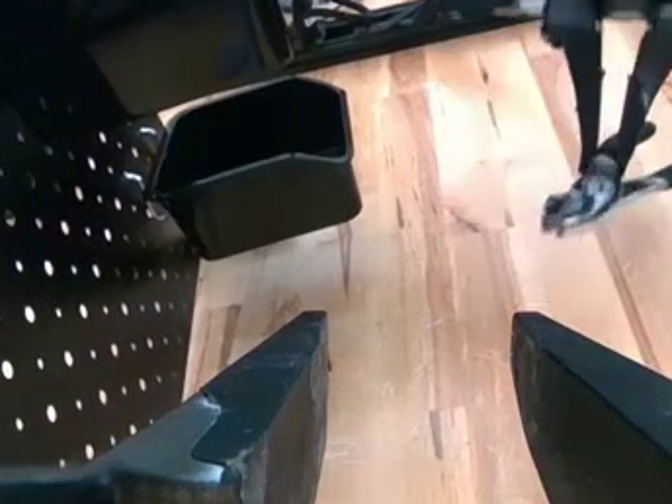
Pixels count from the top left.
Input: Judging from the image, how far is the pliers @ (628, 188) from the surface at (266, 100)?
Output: about 9.7 inches
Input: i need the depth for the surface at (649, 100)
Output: about 12.2 inches
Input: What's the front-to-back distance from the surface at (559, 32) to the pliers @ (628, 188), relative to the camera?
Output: about 3.2 inches
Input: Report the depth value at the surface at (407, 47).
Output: about 24.4 inches
